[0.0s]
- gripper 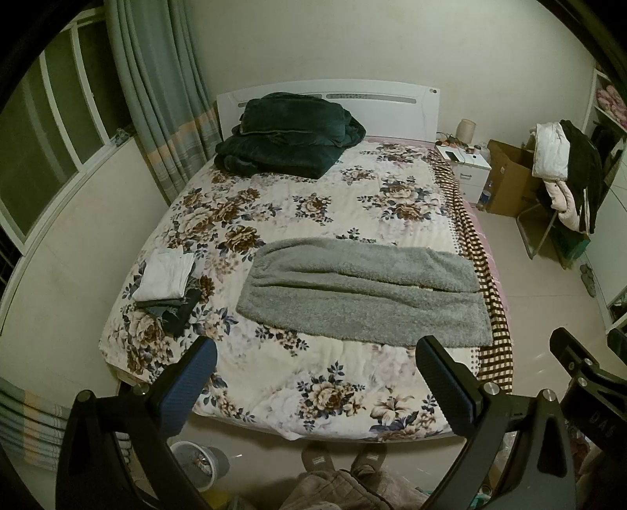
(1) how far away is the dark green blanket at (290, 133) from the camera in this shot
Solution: About 129.2 cm.
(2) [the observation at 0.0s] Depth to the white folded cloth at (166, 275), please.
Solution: About 82.4 cm.
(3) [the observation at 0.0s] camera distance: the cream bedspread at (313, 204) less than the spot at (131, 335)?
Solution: No.
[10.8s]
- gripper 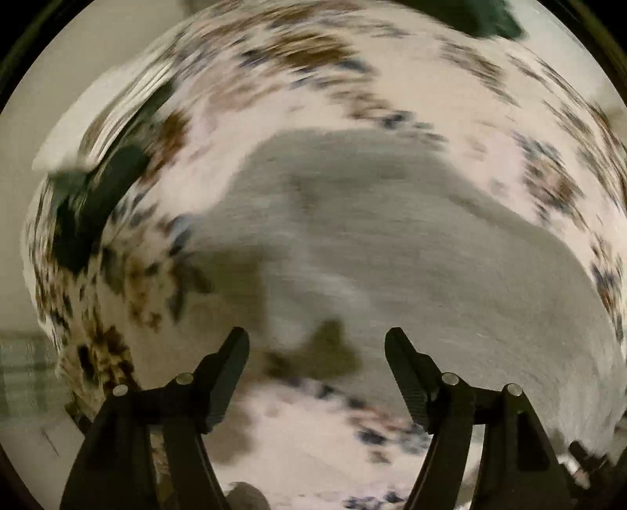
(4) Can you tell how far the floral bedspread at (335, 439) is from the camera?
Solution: About 17.8 cm.
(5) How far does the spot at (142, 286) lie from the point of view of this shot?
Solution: About 20.7 cm.
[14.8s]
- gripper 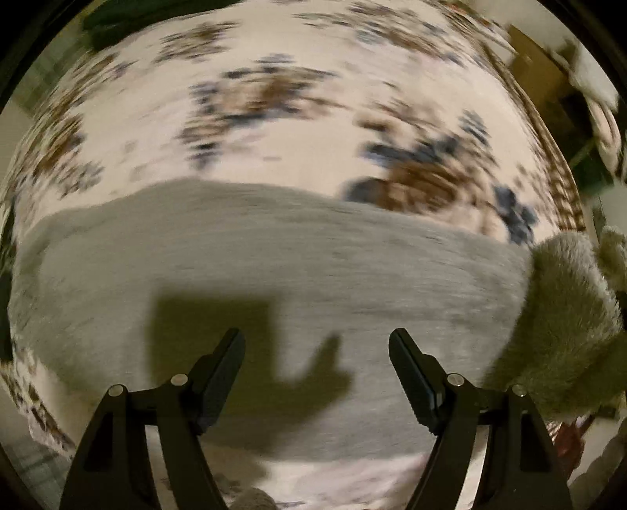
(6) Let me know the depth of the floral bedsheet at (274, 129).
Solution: About 23.8 cm.
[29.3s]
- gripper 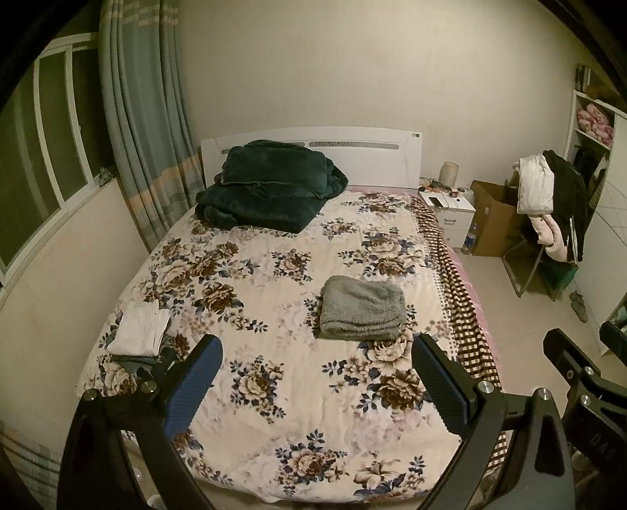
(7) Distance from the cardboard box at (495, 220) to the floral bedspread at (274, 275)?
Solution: About 180.3 cm.
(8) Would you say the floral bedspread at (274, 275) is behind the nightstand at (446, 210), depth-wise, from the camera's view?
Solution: No.
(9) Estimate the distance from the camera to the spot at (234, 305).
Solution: About 93.9 cm.
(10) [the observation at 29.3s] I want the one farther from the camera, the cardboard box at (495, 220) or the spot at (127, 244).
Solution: The cardboard box at (495, 220).
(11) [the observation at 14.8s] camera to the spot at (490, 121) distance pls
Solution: About 25.9 cm.
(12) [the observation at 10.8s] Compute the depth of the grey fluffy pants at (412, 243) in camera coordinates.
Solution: About 18.8 cm.
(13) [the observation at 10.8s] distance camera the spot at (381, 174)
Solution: About 19.6 cm.
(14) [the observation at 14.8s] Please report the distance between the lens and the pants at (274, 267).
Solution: About 19.2 cm.
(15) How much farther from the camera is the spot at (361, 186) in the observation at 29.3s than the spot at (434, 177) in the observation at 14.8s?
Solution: 153.8 cm.
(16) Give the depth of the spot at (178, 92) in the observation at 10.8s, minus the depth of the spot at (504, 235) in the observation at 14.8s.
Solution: 4.0 cm.
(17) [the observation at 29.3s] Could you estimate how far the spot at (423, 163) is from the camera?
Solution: About 173.2 cm.
